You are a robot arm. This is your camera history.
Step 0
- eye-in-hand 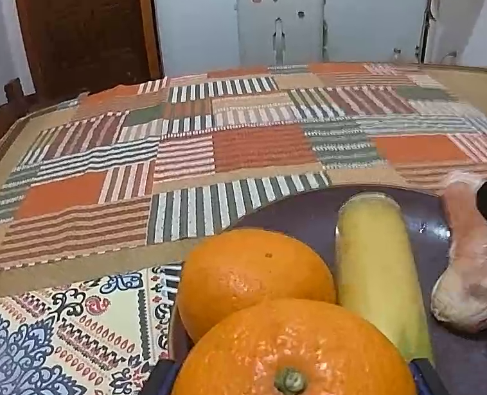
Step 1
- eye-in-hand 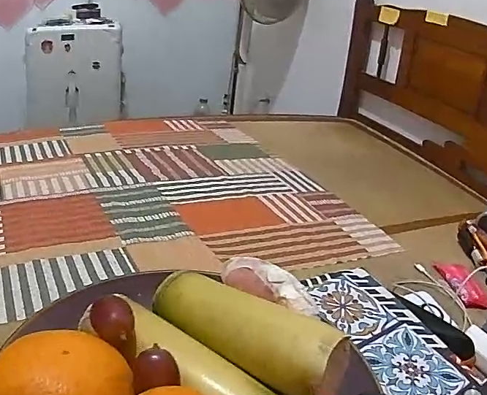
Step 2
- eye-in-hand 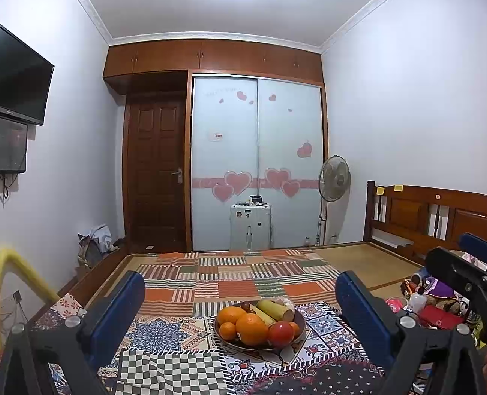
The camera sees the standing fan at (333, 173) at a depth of 1974 millimetres.
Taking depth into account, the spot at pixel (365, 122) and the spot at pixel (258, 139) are 1117 millimetres apart.
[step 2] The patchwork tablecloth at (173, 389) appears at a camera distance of 259 millimetres.
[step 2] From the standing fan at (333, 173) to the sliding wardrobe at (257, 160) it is 812 millimetres.
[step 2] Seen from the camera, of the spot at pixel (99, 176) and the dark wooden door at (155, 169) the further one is the dark wooden door at (155, 169).
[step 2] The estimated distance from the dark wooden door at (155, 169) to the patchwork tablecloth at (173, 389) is 2817 millimetres.
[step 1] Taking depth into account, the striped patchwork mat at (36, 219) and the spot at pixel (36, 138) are 467 millimetres apart.
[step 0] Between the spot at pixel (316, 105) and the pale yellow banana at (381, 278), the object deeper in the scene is the spot at pixel (316, 105).
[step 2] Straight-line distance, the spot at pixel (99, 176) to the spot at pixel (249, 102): 1839 millimetres.
